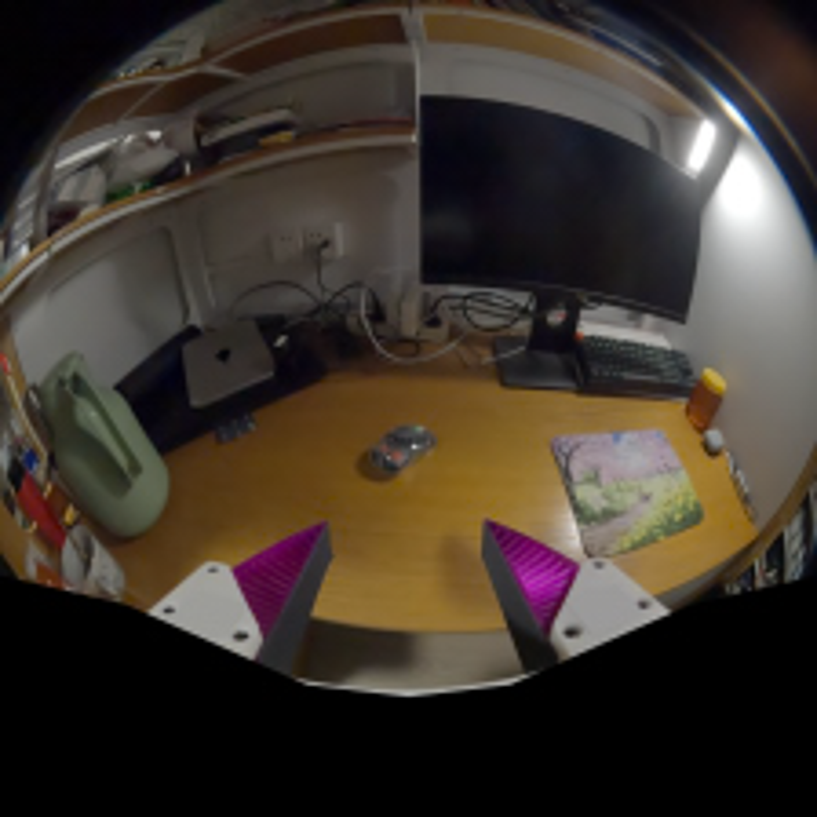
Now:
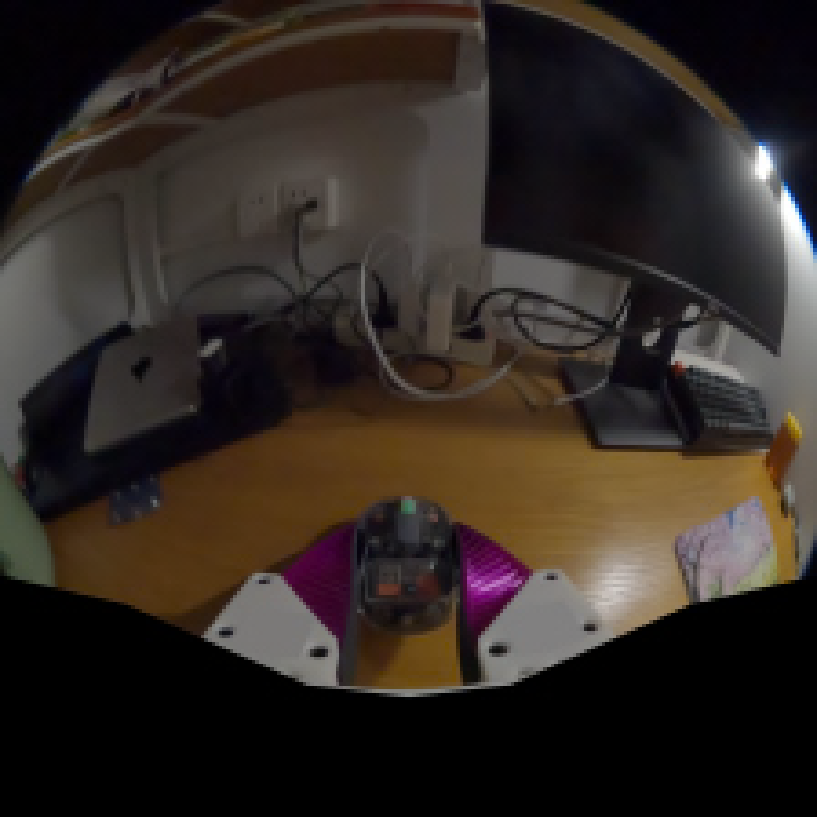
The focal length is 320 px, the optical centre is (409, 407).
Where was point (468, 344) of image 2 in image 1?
[430, 329]
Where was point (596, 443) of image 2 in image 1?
[503, 384]
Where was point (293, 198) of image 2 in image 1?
[312, 238]
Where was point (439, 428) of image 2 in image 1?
[409, 378]
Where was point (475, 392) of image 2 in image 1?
[433, 358]
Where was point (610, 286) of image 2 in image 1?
hidden
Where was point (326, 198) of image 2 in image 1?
[334, 237]
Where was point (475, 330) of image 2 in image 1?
[434, 320]
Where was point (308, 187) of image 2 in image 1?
[321, 231]
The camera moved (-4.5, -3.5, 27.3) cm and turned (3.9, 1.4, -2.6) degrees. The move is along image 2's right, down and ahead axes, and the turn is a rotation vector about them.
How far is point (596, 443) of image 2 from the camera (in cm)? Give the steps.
Same point in image 1: (503, 384)
Lens distortion: too large to triangulate
Depth ≈ 31.0 cm
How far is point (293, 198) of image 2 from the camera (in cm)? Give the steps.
Same point in image 1: (312, 238)
Lens distortion: too large to triangulate
Depth ≈ 39.5 cm
